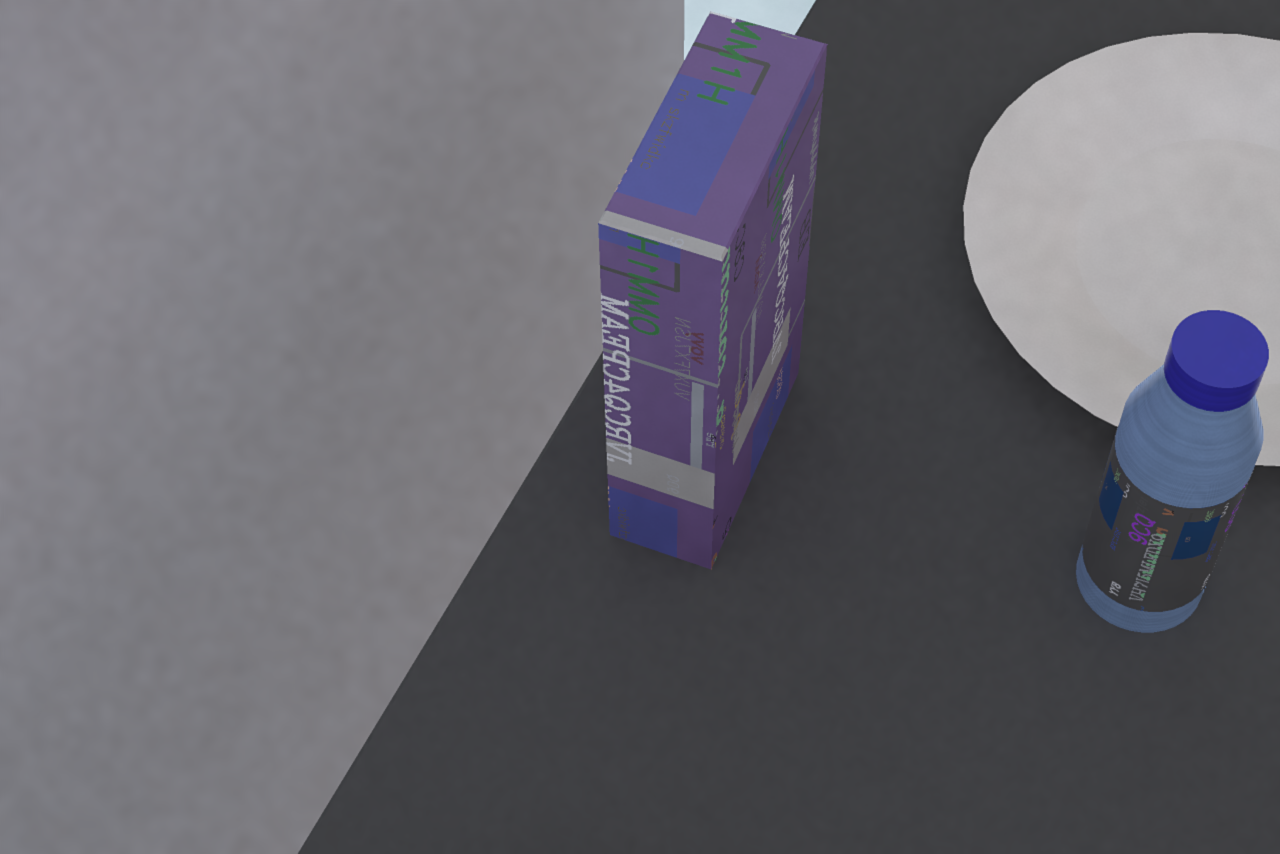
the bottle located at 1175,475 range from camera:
71.4 centimetres
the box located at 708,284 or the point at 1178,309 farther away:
the point at 1178,309
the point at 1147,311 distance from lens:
87.0 centimetres
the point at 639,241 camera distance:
66.9 centimetres
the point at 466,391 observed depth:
144.3 centimetres
